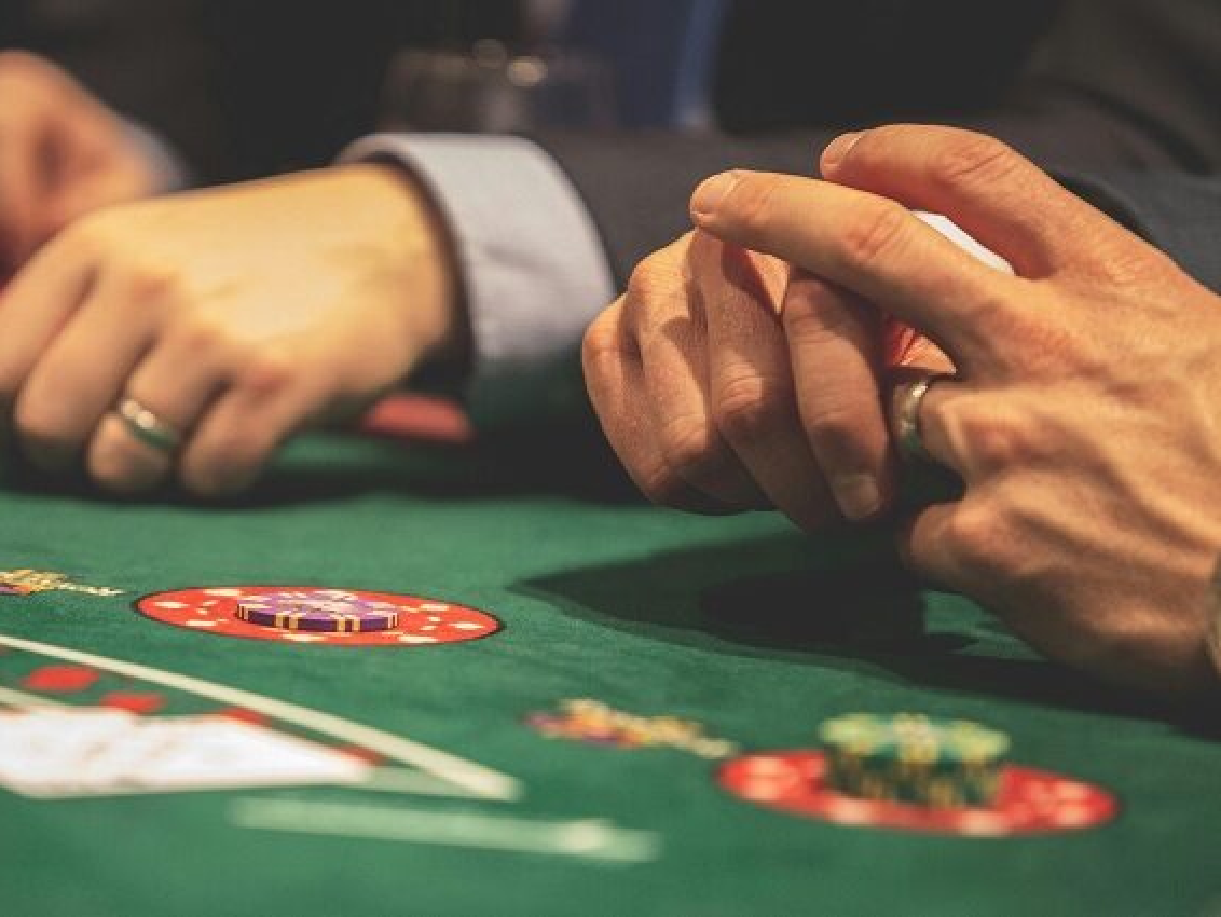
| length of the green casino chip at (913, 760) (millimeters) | 36 |
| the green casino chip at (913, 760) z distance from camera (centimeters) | 68 |
